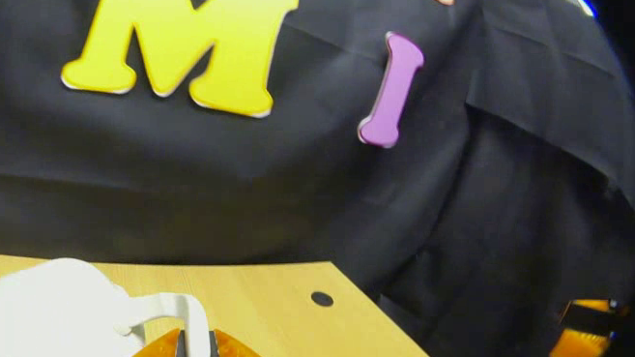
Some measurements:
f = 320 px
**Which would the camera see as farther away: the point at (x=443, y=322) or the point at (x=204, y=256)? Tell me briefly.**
The point at (x=443, y=322) sits farther back.

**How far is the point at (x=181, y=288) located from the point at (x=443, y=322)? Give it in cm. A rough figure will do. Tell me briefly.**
Straight line: 85 cm.

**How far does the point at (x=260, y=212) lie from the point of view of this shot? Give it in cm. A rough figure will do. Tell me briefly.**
About 58 cm from the camera.

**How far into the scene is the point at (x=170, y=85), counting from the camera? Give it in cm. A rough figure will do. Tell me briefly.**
Maybe 39 cm.

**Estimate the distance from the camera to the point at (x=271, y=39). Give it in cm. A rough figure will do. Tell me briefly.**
Depth: 47 cm.

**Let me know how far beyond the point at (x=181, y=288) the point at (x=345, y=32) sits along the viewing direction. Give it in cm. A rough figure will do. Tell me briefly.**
Estimated 10 cm.

